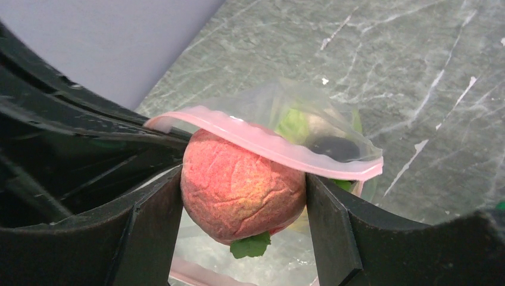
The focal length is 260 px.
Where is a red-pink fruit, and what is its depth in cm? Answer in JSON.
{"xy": [244, 196], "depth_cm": 12.0}
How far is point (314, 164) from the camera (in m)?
0.12
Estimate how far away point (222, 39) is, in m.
0.56
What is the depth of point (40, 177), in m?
0.11
